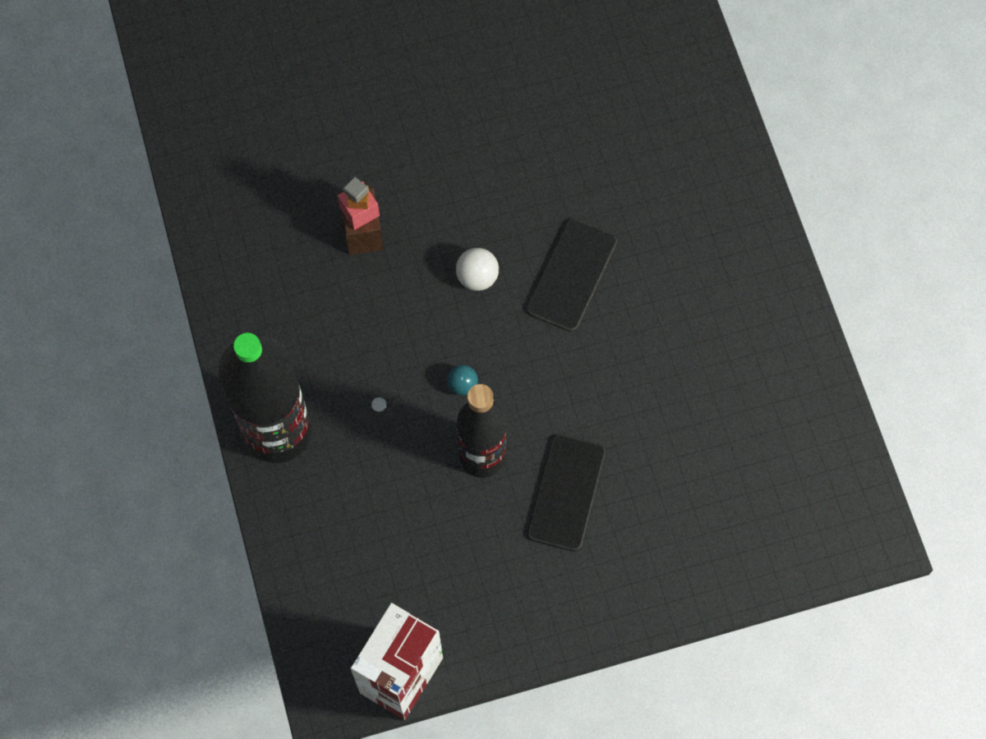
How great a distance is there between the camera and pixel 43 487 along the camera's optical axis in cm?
307.5

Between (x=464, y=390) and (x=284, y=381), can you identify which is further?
(x=464, y=390)

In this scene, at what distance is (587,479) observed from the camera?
243.4 cm

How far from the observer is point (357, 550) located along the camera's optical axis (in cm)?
241.1

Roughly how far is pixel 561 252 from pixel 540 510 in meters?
0.36

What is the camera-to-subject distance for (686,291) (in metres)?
2.53

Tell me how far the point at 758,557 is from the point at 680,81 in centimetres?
68.6

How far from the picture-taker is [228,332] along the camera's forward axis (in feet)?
8.25

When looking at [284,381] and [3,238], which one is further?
[3,238]

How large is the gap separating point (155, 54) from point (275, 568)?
767 mm

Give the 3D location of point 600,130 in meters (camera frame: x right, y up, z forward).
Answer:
(0.148, 0.330, 2.617)

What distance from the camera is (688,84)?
2.64 m

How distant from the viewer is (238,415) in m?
2.31

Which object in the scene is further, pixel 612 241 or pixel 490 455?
pixel 612 241

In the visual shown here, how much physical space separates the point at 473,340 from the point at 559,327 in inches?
4.55

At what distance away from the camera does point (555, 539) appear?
2406mm

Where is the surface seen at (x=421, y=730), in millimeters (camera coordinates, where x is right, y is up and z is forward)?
(-111, -559, 2935)
